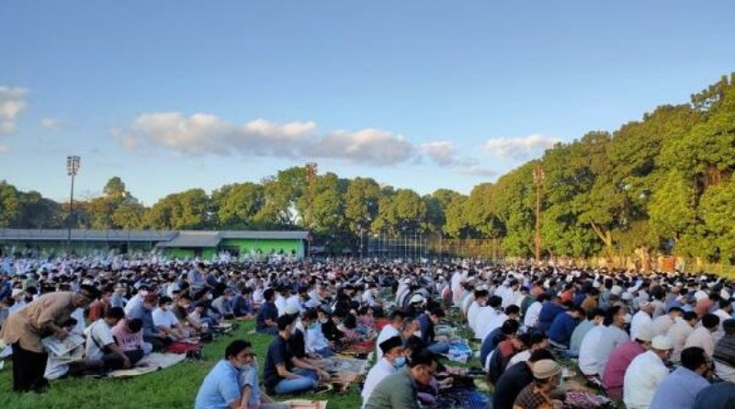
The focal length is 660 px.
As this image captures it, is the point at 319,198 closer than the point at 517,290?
No

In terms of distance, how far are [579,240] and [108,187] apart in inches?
2251

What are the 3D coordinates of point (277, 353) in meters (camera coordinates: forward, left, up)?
(8.12, 1.11, -1.84)

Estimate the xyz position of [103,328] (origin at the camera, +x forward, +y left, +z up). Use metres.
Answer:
(9.07, 3.65, -1.71)

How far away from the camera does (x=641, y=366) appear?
263 inches

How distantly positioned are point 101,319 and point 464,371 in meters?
5.22

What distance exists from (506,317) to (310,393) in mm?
3279

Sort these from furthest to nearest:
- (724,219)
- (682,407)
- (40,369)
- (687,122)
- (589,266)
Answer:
(589,266)
(687,122)
(724,219)
(40,369)
(682,407)

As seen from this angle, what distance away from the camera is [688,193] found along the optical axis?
28.9 metres

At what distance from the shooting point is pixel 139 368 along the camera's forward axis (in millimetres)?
9523

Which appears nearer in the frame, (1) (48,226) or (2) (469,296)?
(2) (469,296)

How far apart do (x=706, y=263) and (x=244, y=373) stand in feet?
94.7

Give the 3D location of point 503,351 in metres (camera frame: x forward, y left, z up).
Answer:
(7.21, -1.50, -1.62)

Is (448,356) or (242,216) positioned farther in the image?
(242,216)

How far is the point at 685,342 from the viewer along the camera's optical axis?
9164 mm

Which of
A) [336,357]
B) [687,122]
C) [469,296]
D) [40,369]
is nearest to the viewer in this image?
[40,369]

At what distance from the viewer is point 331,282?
20812 millimetres

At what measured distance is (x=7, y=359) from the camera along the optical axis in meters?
10.0

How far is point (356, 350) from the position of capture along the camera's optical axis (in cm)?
1166

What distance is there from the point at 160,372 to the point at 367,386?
4381 millimetres

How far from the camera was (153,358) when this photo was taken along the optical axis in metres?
10.3

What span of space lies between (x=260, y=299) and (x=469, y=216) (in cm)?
3932

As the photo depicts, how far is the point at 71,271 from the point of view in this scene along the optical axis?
22.7 m
